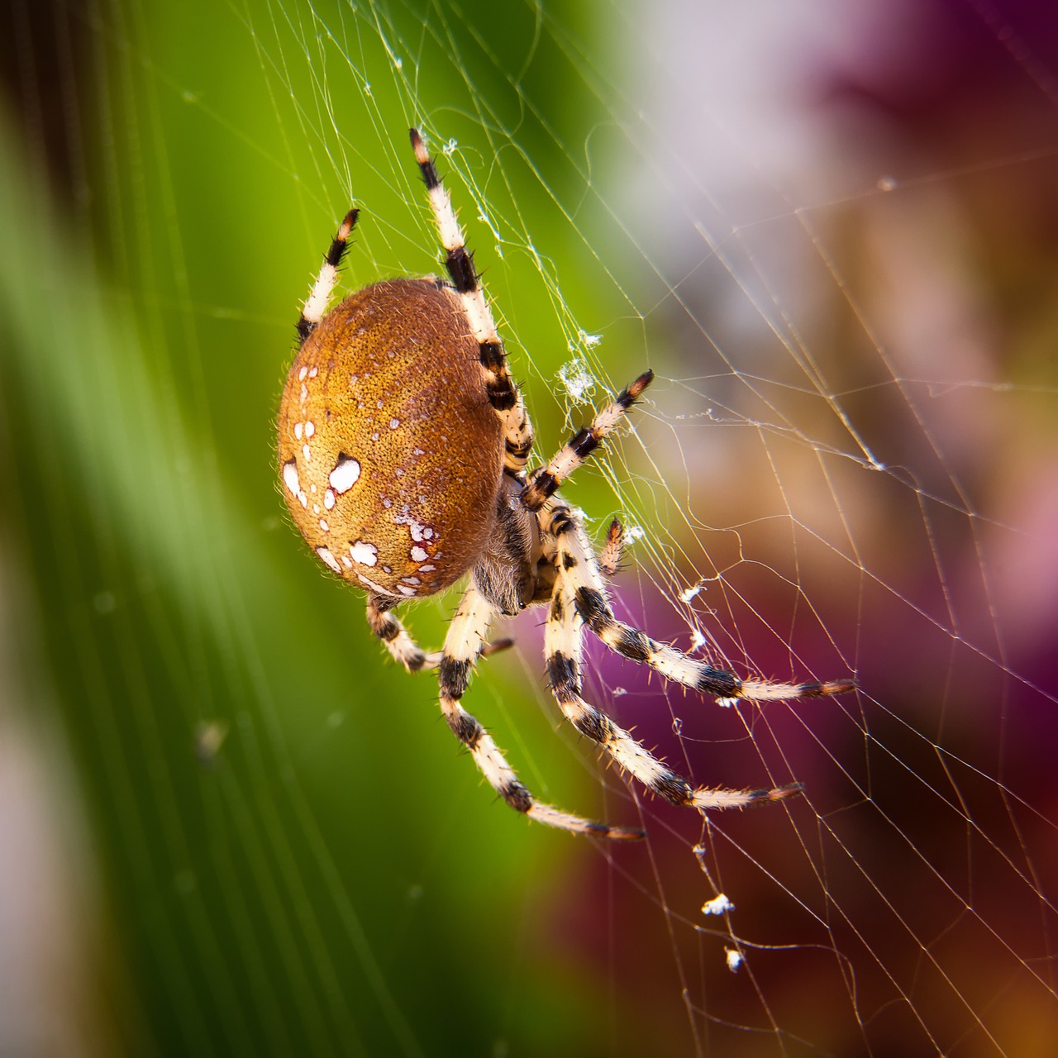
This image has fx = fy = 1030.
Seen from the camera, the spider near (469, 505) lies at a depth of 4 centimetres.
